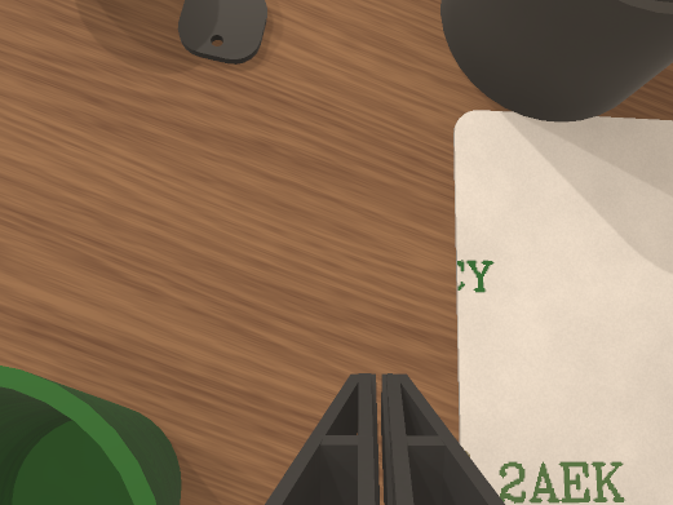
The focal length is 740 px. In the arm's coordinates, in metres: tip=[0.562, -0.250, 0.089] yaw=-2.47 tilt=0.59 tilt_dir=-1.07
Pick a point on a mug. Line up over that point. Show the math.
Mug: at (581, 23)
Spot straight below the gripper: (332, 387)
Offset right in the image ≈ 0.056 m
Offset up in the image ≈ 0.090 m
Image right, in the arm's axes = (cos(yaw), sin(yaw)) = (cos(-2.47), sin(-2.47)) = (-0.783, -0.622)
Image up, in the arm's axes = (-sin(yaw), cos(yaw)) = (0.622, -0.783)
Move = offset right * image right + offset up * image up = 0.056 * (-0.783, -0.622) + 0.090 * (0.622, -0.783) = (0.012, -0.105) m
Goal = tip + move = (0.562, -0.250) + (0.012, -0.105) = (0.574, -0.355) m
Length of the move = sqrt(0.012^2 + (-0.105)^2) = 0.106 m
Lined up already (within 0.02 m)? 0.106 >= 0.02, so no
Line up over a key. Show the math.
Key: at (226, 5)
Spot straight below the gripper: (332, 387)
Offset right in the image ≈ -0.036 m
Offset up in the image ≈ 0.119 m
Image right, in the arm's axes = (cos(yaw), sin(yaw)) = (cos(-2.47), sin(-2.47)) = (-0.783, -0.622)
Image up, in the arm's axes = (-sin(yaw), cos(yaw)) = (0.622, -0.783)
Move = offset right * image right + offset up * image up = -0.036 * (-0.783, -0.622) + 0.119 * (0.622, -0.783) = (0.102, -0.071) m
Goal = tip + move = (0.562, -0.250) + (0.102, -0.071) = (0.664, -0.321) m
Length of the move = sqrt(0.102^2 + (-0.071)^2) = 0.124 m
Lined up already (within 0.02 m)? 0.124 >= 0.02, so no
